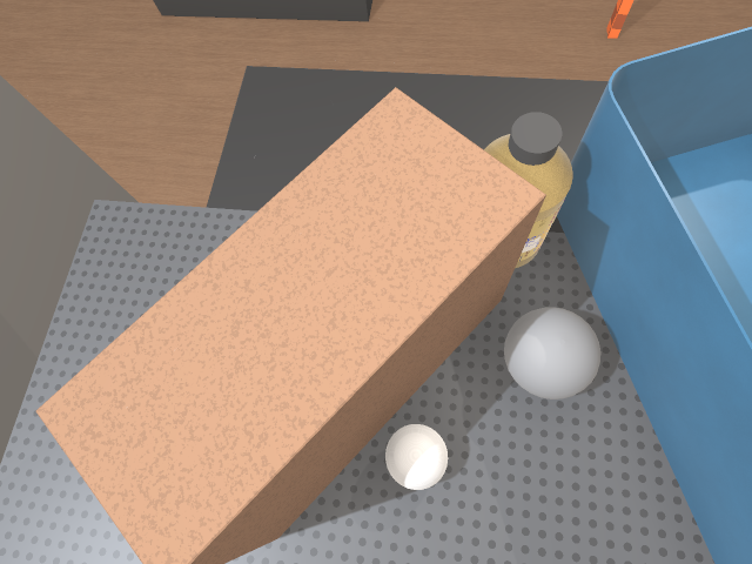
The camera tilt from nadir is 21°.
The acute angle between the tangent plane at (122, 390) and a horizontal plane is 0°.
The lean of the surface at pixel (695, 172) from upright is 90°.
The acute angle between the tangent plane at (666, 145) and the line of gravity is 0°.
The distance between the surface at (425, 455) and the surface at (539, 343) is 10.9 centimetres.
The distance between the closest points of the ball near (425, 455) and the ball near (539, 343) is 6.8 centimetres.
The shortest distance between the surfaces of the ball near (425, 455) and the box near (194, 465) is 1.2 centimetres.
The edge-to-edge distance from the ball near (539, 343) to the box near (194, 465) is 2.3 centimetres.
